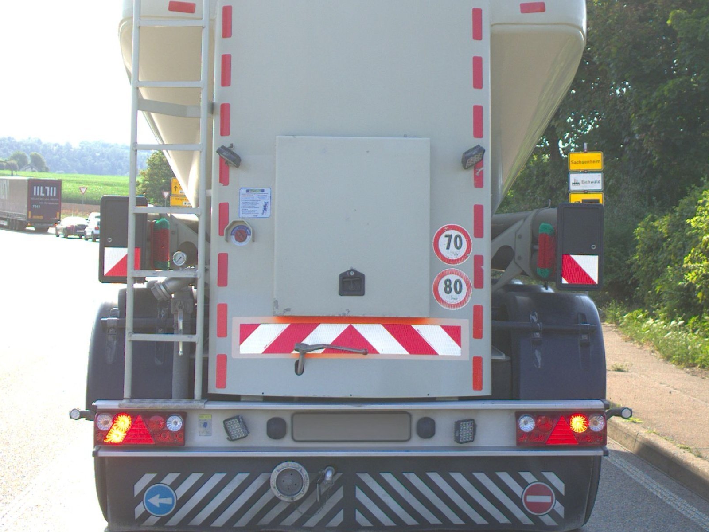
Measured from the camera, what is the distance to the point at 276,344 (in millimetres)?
7111

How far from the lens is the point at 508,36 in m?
7.44

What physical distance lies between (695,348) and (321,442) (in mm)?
10668

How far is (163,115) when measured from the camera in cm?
734

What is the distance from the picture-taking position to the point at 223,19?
277 inches

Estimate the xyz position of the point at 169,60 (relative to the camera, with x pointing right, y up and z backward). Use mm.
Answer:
(-920, 1016, -7565)

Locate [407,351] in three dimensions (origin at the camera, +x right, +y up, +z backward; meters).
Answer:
(0.24, -0.40, -7.07)

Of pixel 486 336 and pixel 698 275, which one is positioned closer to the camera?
pixel 486 336

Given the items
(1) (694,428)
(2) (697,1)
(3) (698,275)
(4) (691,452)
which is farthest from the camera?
(2) (697,1)

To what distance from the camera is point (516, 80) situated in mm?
7706

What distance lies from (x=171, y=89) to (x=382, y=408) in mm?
2432

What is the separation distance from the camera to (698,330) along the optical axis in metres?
20.3

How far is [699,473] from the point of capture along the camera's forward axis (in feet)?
30.6

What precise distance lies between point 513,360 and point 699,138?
20521 mm

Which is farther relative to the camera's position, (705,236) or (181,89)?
(705,236)

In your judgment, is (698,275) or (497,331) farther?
(698,275)

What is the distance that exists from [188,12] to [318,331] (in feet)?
5.62

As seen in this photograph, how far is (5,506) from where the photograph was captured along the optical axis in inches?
329

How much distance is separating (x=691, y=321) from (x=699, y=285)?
51 centimetres

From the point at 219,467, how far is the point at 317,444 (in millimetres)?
474

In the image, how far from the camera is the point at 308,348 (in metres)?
7.05

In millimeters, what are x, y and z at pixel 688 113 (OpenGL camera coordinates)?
(5957, 2696, -27042)

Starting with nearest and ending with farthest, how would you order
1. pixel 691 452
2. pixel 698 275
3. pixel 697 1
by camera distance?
pixel 691 452, pixel 698 275, pixel 697 1
